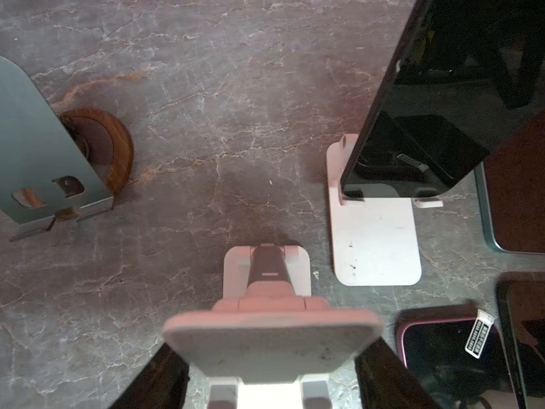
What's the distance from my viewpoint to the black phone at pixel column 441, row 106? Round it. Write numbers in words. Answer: Ten centimetres
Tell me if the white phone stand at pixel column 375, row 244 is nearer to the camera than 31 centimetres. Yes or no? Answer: Yes
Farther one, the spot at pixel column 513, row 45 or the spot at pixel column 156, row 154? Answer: The spot at pixel column 156, row 154
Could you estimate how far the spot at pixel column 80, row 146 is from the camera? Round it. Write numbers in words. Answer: Nineteen centimetres
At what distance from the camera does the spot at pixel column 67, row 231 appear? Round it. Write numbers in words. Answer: Nineteen centimetres
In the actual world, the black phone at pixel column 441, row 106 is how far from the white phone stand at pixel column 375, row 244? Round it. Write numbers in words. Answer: Eleven centimetres
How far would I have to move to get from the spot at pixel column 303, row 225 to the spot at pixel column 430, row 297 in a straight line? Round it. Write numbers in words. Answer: Eleven centimetres
